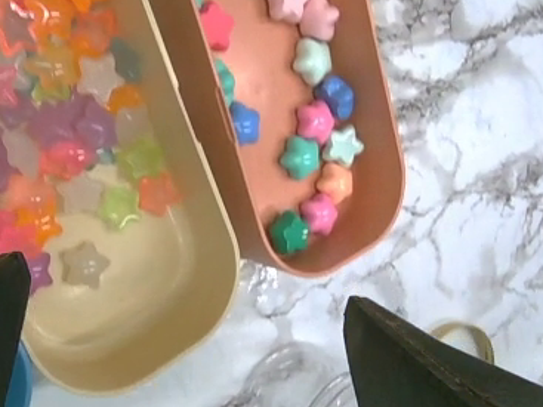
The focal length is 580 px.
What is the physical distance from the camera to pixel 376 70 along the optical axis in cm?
31.4

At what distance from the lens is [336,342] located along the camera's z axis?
367 millimetres

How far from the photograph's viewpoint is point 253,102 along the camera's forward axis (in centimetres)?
31.0

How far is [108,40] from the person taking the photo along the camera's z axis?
245 millimetres

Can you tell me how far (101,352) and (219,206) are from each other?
3.46 inches

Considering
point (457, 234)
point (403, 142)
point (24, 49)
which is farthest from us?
point (457, 234)

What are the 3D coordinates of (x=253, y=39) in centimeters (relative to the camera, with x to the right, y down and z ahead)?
(-1.0, -8.5, 30.7)

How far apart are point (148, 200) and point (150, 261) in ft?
0.099

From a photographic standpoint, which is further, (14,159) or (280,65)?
(280,65)

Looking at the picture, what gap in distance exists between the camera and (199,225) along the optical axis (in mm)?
276

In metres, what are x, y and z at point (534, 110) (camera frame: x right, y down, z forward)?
(0.203, -0.072, 0.480)

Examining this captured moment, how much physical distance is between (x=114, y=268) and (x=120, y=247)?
0.034 ft

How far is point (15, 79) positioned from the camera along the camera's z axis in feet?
0.729

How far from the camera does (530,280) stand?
19.51 inches

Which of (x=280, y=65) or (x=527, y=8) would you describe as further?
(x=527, y=8)

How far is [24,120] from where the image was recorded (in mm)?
228

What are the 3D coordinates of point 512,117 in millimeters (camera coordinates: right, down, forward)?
(180, -64, 462)

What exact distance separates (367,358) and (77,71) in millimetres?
173

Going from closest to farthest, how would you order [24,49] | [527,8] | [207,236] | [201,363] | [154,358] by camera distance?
[24,49], [154,358], [207,236], [201,363], [527,8]

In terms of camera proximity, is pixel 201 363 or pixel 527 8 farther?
pixel 527 8

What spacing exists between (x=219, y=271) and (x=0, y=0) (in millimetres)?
146

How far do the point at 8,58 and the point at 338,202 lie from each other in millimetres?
192

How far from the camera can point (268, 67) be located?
313 mm
